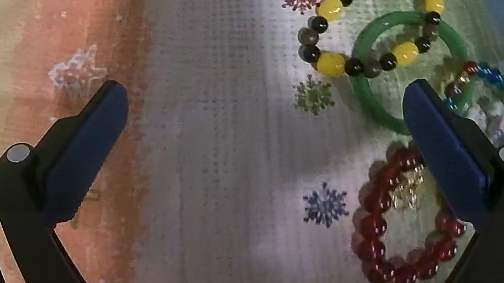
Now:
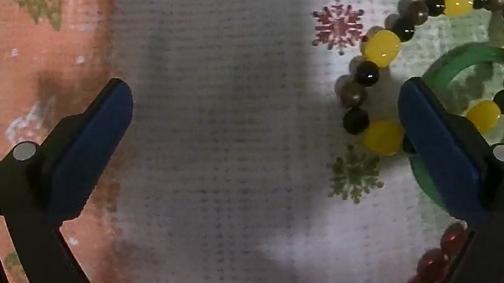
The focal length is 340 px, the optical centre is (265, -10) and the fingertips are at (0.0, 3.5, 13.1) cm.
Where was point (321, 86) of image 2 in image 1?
[288, 34]
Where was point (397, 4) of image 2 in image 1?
out of view
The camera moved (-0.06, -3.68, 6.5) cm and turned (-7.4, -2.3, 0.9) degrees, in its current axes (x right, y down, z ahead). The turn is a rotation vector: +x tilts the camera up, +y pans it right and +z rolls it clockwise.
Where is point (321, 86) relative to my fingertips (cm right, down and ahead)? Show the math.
Match in image 1: (288, 34)
Lens distortion: small
Without the rotation = (288, 34) rotated by (7.4, 2.3, -0.9) degrees = (302, -11)
Shift in y = -11 - 86 = -97 px
Pixels from centre = -11 - (-10) = -1 px
Depth = (focal length · move down - pixels from centre · move ahead) / shift = (340 · (-3.68) - (-1) · 6.5) / (-97) = (-1251.2 - (-6.5)) / (-97) = -1244.7 / (-97) = 12.8 cm
Right of the camera ≈ 2.2 cm
Down from the camera ≈ 3.8 cm
From the fingertips = (right, down, depth) - fingertips = (2.2, 3.8, 12.8) - (0.0, 3.5, 13.1) = (2.2, 0.3, -0.3) cm
If I closed now, would that point be between the fingertips? maybe
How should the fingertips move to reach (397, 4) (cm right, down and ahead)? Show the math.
Match in image 1: out of view, so can't triangulate
Estimated depth ≈ 13.6 cm
Right of the camera ≈ 5.6 cm
Down from the camera ≈ 0.6 cm
From the fingertips = (right, down, depth) - fingertips = (5.6, 0.6, 13.6) - (0.0, 3.5, 13.1) = (5.6, -2.9, 0.5) cm
If I closed now, would that point be between the fingertips? no
